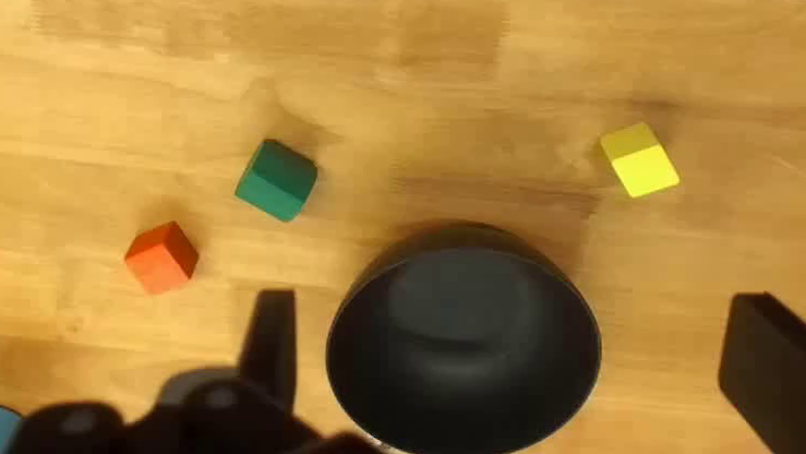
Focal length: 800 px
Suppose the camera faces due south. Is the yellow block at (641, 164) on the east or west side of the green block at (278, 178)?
west

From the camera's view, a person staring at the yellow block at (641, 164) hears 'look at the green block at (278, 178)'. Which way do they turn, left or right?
left

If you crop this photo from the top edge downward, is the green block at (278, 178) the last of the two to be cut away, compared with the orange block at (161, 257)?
no

